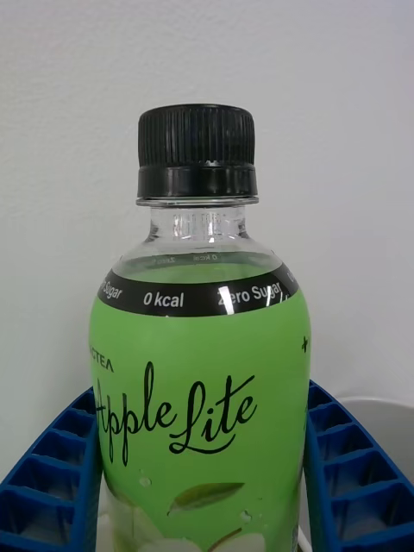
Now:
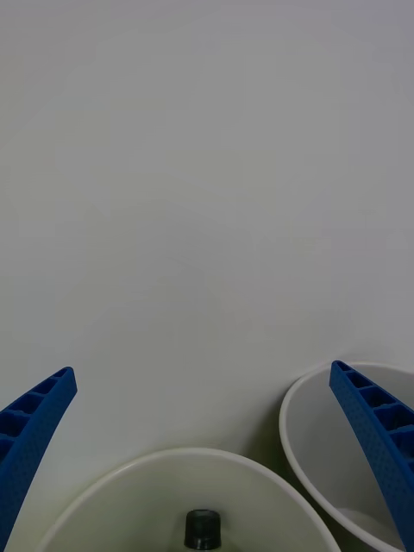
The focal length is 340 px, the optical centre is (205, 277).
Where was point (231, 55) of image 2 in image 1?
[227, 44]
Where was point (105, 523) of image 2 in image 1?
out of view
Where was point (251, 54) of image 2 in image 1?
[249, 45]
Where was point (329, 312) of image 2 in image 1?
[333, 340]
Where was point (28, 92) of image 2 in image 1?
out of view
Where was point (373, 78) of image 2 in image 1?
[382, 82]
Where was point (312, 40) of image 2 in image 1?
[317, 35]
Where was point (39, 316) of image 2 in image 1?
out of view
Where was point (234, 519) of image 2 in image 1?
out of view
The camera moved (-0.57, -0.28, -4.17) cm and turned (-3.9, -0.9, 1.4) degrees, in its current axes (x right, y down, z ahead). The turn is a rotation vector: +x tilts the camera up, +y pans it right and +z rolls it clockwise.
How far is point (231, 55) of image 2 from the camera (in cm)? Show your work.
Same point in image 1: (227, 44)
Lens distortion: small
Without the rotation = (227, 44) rotated by (3.9, 0.9, -1.4) degrees = (227, 7)
Disparity in y = 7 - 55 = -48 px
Pixels from centre = 7 - 277 = -270 px
Depth = (focal length * move down - pixels from centre * move ahead) / disparity = (340 * (-0.28) - (-270) * (-4.17)) / (-48) = (-95.2 - 1125.9) / (-48) = -1221.1 / (-48) = 25.4 cm
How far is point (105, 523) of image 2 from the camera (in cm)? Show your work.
Same point in image 1: out of view, so can't triangulate
Depth by eye ~ 26.9 cm
